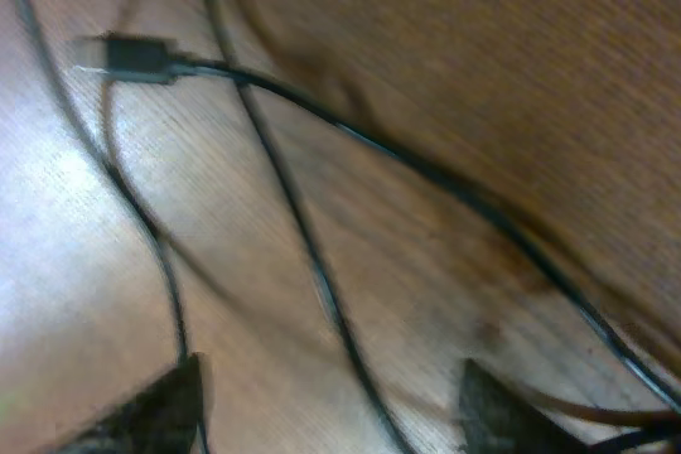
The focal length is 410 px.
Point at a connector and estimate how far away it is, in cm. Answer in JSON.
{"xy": [134, 58], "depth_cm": 12.3}
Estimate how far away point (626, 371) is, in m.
0.104
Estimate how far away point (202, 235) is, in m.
0.137
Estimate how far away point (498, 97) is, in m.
0.102
